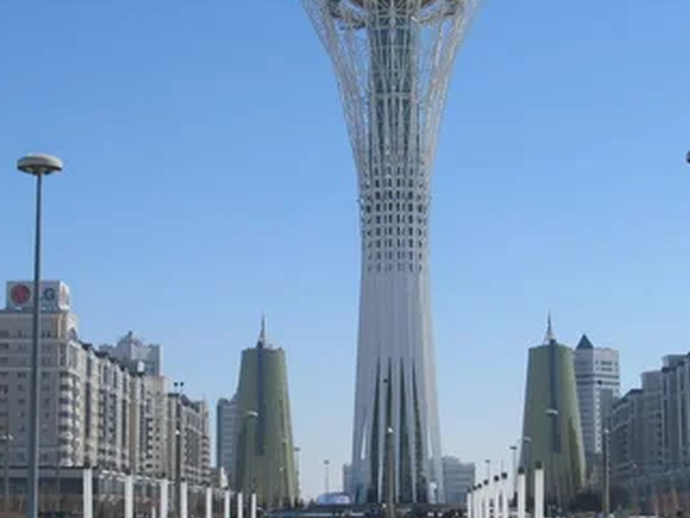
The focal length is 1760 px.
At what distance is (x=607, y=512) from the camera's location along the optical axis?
207 ft

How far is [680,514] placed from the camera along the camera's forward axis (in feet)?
264

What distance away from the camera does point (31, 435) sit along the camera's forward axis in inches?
1741

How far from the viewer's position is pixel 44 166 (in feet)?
149
